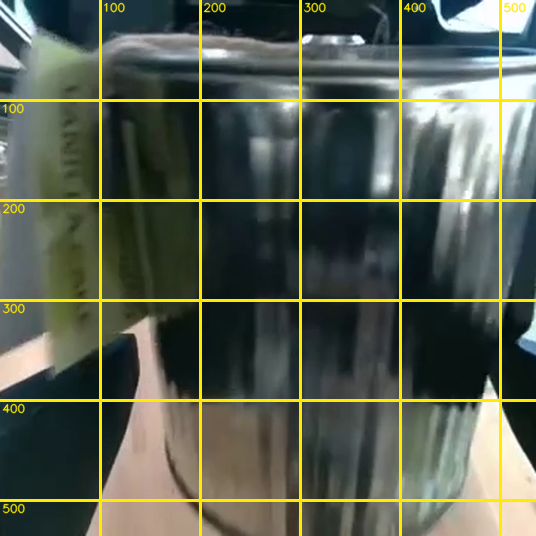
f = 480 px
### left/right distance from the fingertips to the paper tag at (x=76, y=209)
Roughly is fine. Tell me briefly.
Something like 4 cm left.

